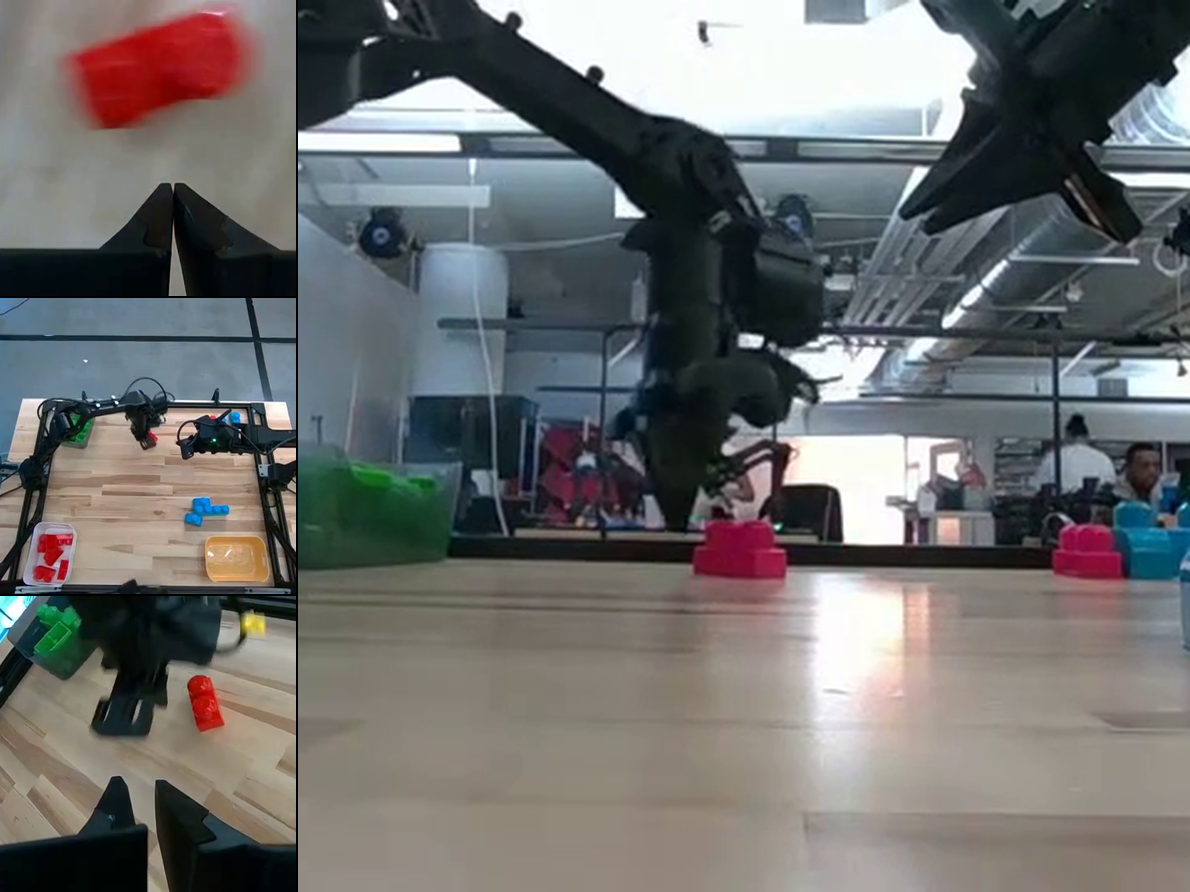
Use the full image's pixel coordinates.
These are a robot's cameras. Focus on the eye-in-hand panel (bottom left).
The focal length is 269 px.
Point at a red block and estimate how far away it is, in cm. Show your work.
Position in the image: (204, 703)
Opposite edges: (196, 675), (211, 728)
Span in the image = √((211 - 196)² + (728 - 675)²) = 55 px
Physical span ≈ 6.7 cm
Depth = focal length × physical span / span in the image = 269 × 6.7 / 55 = 32.8 cm
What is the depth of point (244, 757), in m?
0.30
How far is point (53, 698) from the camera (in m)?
0.50
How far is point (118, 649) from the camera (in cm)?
23.6
